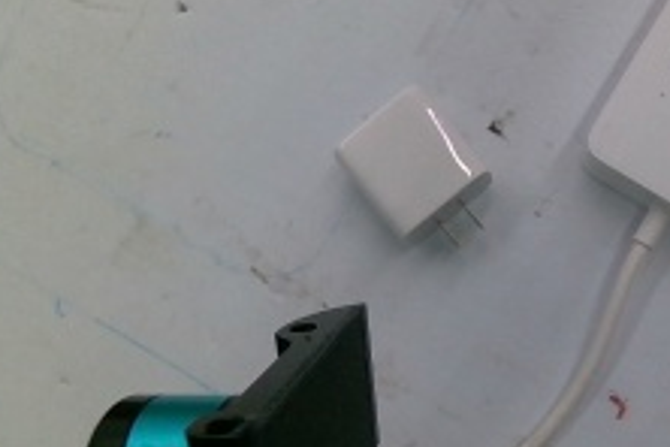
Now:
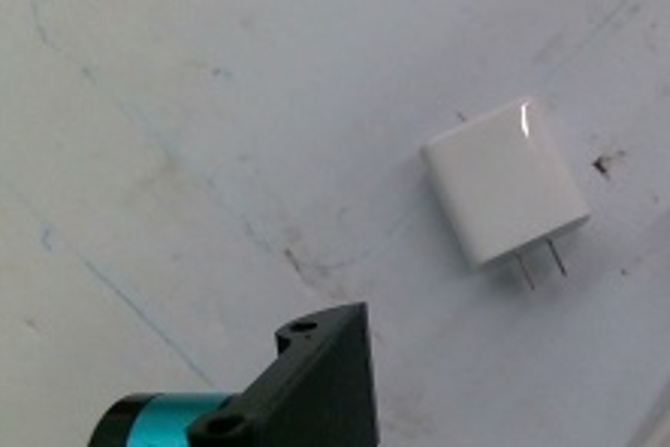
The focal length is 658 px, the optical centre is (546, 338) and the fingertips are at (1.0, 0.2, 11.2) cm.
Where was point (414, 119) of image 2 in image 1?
[328, 130]
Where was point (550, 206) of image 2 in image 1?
[454, 173]
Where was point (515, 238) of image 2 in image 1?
[430, 208]
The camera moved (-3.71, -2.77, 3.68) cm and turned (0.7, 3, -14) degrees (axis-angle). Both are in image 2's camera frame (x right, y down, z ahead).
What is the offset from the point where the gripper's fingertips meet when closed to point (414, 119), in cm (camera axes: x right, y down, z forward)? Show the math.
Same point in image 1: (328, 130)
Lens distortion: small
Without the rotation = (328, 130) rotated by (-0.7, -3, 14) degrees = (347, 84)
Shift in x = 347 − 414 = -67 px
Pixels from centre = 347 − 546 = -199 px
Depth = (focal length × move right − pixels from centre × move ahead) / shift = (658 × (-3.71) − (-199) × 3.68) / (-67) = (-2441.18 − (-732.32)) / (-67) = -1708.86 / (-67) = 25.5 cm
Right of the camera = (x − centre x) × depth / focal length = (414 − 546) × 25.5 / 658 = -5.1 cm
Down from the camera = (y − centre y) × depth / focal length = (119 − 338) × 25.5 / 658 = -8.5 cm
From the fingertips = (right, down, depth) − fingertips = (-5.1, -8.5, 25.5) − (1.0, 0.2, 11.2) = (-6.1, -8.7, 14.3) cm
If I closed now, would that point be between the fingertips? no
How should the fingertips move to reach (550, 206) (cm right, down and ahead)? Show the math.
Same point in image 1: (454, 173)
Lens distortion: small
Without the rotation = (454, 173) rotated by (-0.7, -3, 14) degrees = (461, 159)
Shift in x = 461 − 550 = -89 px
Pixels from centre = 461 − 546 = -85 px
Depth = (focal length × move right − pixels from centre × move ahead) / shift = (658 × (-3.71) − (-85) × 3.68) / (-89) = (-2441.18 − (-312.8)) / (-89) = -2128.38 / (-89) = 23.9 cm
Right of the camera = (x − centre x) × depth / focal length = (550 − 546) × 23.9 / 658 = 0.1 cm
Down from the camera = (y − centre y) × depth / focal length = (206 − 338) × 23.9 / 658 = -4.8 cm
From the fingertips = (right, down, depth) − fingertips = (0.1, -4.8, 23.9) − (1.0, 0.2, 11.2) = (-0.9, -5.0, 12.7) cm
If I closed now, would that point be between the fingertips? no
